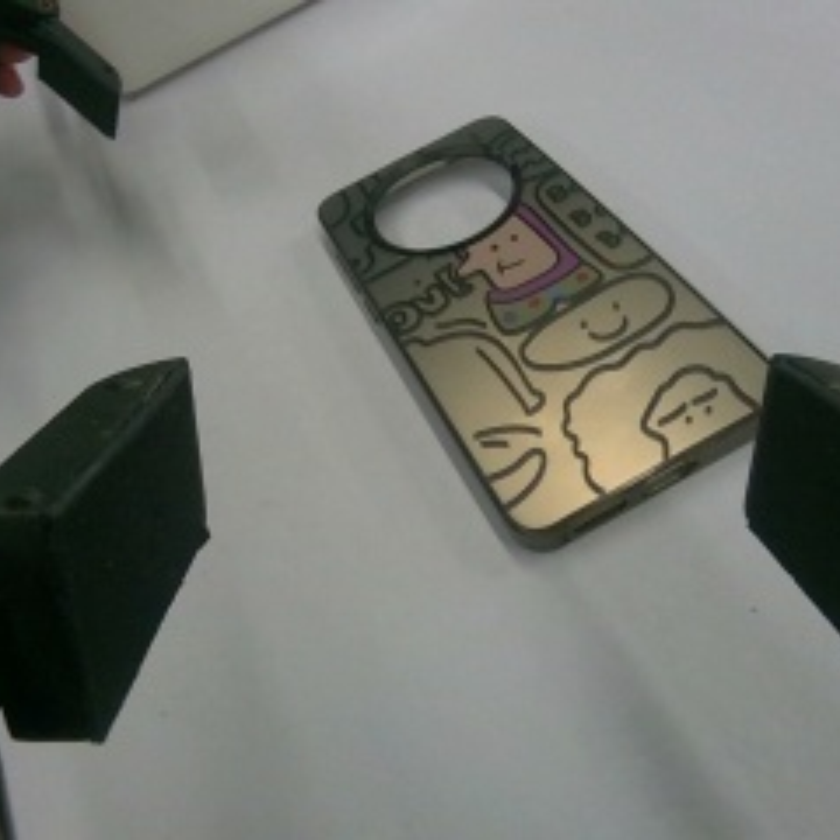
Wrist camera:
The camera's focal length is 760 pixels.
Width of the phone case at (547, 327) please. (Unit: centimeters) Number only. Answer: 7.8
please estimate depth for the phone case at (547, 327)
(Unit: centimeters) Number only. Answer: 21.5
